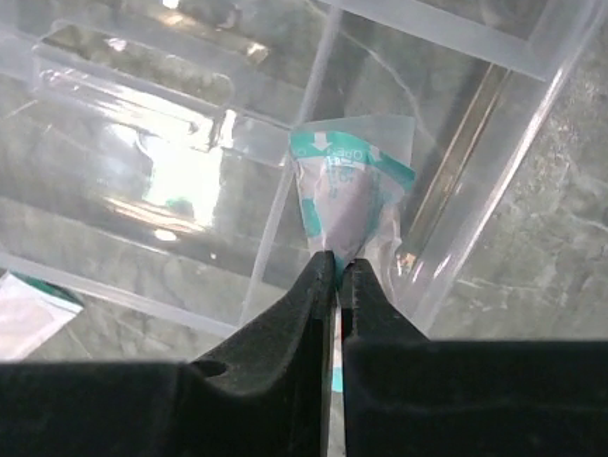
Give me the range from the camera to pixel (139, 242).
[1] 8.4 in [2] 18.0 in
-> [1] 8.4 in
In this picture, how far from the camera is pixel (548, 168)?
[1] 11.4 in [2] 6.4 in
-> [2] 6.4 in
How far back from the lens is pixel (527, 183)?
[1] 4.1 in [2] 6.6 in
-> [2] 6.6 in
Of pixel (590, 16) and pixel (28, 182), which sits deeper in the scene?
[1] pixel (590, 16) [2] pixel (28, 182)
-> [2] pixel (28, 182)
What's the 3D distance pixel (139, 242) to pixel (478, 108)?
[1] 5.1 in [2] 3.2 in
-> [1] 5.1 in
